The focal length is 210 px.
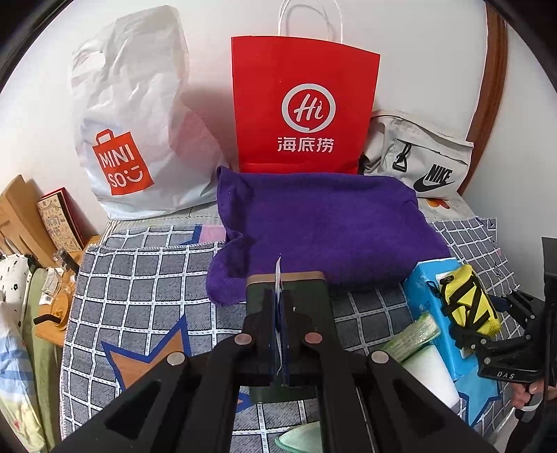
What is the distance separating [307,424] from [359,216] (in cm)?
31.7

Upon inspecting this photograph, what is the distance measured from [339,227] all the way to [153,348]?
12.33 inches

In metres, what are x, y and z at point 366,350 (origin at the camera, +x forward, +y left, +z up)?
(0.209, -0.105, -0.125)

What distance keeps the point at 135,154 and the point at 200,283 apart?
187 millimetres

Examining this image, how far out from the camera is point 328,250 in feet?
0.970

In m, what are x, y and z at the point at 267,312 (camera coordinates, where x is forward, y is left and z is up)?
(0.095, 0.004, -0.032)

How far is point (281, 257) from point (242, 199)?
12.1cm

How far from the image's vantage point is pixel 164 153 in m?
0.224

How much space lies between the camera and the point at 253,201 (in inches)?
13.91

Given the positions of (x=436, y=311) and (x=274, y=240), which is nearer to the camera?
(x=436, y=311)

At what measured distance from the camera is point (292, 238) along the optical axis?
1.008 feet

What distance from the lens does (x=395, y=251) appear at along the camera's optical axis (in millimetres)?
299

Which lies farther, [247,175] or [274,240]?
[247,175]

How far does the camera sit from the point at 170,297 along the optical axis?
0.794 ft

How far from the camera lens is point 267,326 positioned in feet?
0.278

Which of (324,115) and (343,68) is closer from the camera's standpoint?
(343,68)

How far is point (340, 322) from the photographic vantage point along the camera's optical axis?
232 mm

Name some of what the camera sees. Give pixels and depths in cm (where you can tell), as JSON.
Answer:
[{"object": "red paper bag", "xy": [303, 108], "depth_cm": 27.8}, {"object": "white Miniso plastic bag", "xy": [132, 132], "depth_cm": 18.8}, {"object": "dark green box", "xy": [311, 297], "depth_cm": 18.9}, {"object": "grey Nike pouch", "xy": [421, 157], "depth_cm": 33.6}, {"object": "wooden shelf", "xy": [24, 216]}, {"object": "checked bed cover", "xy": [139, 286], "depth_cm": 24.7}]
